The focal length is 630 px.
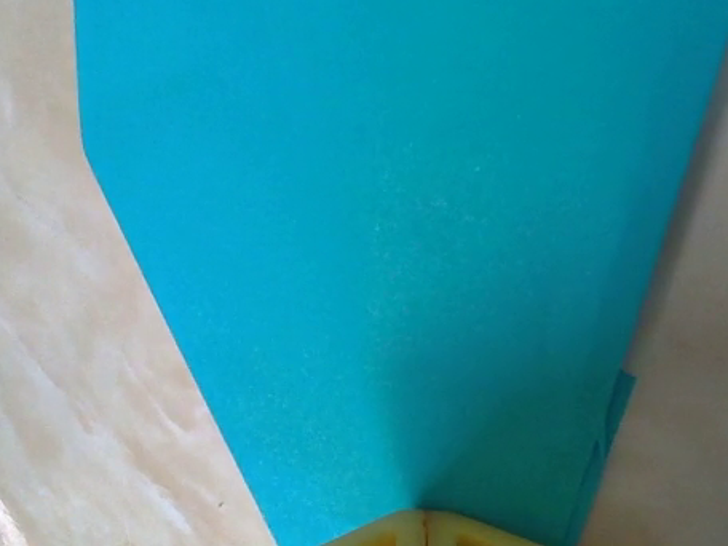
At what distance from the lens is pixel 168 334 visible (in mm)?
119

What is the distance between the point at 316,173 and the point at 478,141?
0.081ft

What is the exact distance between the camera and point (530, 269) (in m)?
0.072

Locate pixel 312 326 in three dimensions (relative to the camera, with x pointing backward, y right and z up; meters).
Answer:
(-0.095, -0.008, -0.008)

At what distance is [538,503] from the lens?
7.9cm

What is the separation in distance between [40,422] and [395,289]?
0.391ft

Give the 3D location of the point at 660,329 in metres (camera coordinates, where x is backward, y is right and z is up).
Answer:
(-0.065, 0.032, -0.006)

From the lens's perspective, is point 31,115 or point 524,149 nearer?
point 524,149

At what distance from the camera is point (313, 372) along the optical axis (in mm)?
97

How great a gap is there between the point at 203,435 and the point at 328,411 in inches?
1.39

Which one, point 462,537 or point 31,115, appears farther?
point 31,115

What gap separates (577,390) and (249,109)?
5.9 centimetres

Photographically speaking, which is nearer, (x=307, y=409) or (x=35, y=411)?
(x=307, y=409)

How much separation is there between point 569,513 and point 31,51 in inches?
4.75

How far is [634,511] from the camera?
0.072 m

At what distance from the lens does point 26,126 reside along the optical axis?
0.129 metres

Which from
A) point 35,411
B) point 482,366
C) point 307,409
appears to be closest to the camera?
point 482,366

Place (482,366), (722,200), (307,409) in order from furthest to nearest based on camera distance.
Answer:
(307,409) → (482,366) → (722,200)

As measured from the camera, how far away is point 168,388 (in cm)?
12.3

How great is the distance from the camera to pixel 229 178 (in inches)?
3.85

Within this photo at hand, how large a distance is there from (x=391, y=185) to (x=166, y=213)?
0.046m

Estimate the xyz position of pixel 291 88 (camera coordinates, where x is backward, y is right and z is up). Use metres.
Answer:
(-0.086, -0.010, 0.024)

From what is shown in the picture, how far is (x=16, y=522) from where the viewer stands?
0.621 ft
